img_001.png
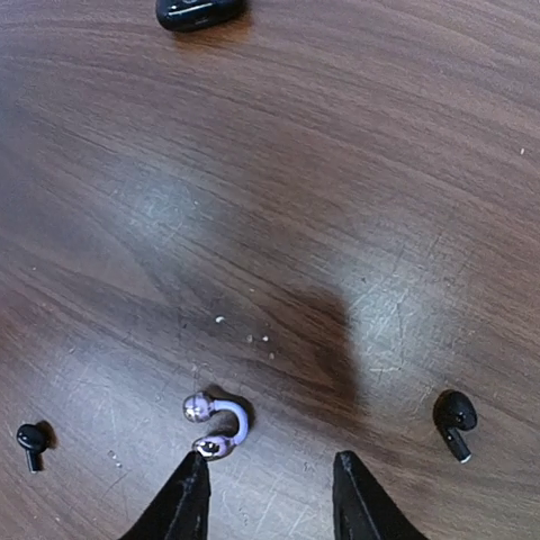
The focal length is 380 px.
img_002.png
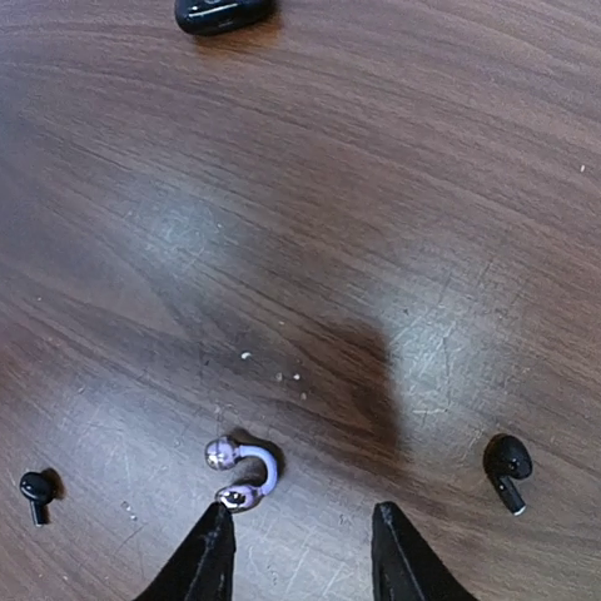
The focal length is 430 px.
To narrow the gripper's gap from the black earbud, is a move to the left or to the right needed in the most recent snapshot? right
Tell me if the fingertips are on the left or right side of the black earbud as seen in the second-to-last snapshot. left
